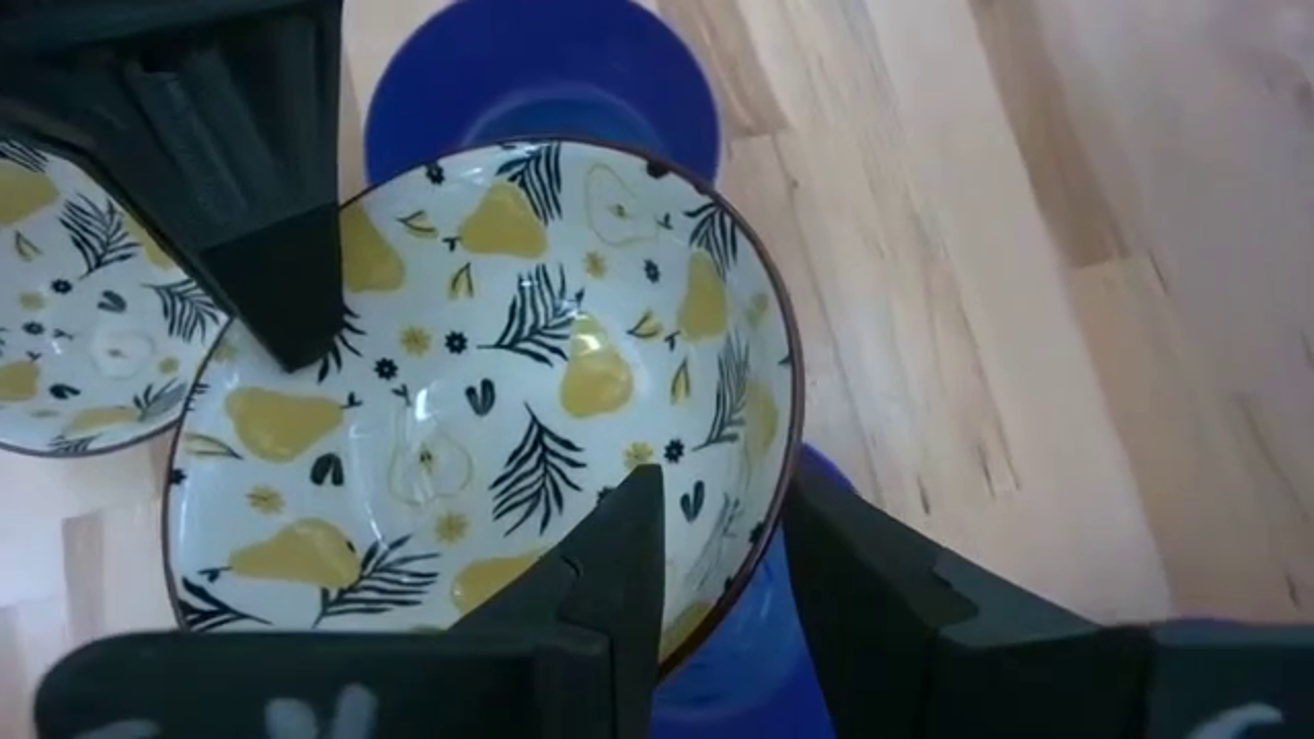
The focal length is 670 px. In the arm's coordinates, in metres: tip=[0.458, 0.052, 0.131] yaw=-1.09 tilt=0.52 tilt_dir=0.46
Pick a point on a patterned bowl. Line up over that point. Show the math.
Patterned bowl: at (567, 349)
Going straight down, the gripper lands at: (682, 485)
Gap right in the picture ≈ -0.031 m
Gap up in the picture ≈ 0.030 m
Picture right, in the arm's axes = (cos(yaw), sin(yaw)) = (cos(-1.09), sin(-1.09)) = (0.462, -0.887)
Picture up, in the arm's axes = (-sin(yaw), cos(yaw)) = (0.887, 0.462)
Move = gap right × picture right + gap up × picture up = -0.031 × (0.462, -0.887) + 0.030 × (0.887, 0.462) = (0.012, 0.041) m
Goal = tip + move = (0.458, 0.052) + (0.012, 0.041) = (0.470, 0.093) m
Distance to move = √(0.012² + 0.041²) = 0.043 m
Lined up already (within 0.02 m)? 0.043 ≥ 0.02, so no
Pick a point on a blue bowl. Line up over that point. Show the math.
Blue bowl: at (518, 68)
Going straight down, the gripper lands at: (682, 485)
Gap right in the picture ≈ -0.064 m
Gap up in the picture ≈ 0.159 m
Picture right, in the arm's axes = (cos(yaw), sin(yaw)) = (cos(-1.09), sin(-1.09)) = (0.462, -0.887)
Picture up, in the arm's axes = (-sin(yaw), cos(yaw)) = (0.887, 0.462)
Move = gap right × picture right + gap up × picture up = -0.064 × (0.462, -0.887) + 0.159 × (0.887, 0.462) = (0.111, 0.130) m
Goal = tip + move = (0.458, 0.052) + (0.111, 0.130) = (0.569, 0.182) m
Distance to move = √(0.111² + 0.130²) = 0.171 m
Lined up already (within 0.02 m)? 0.171 ≥ 0.02, so no
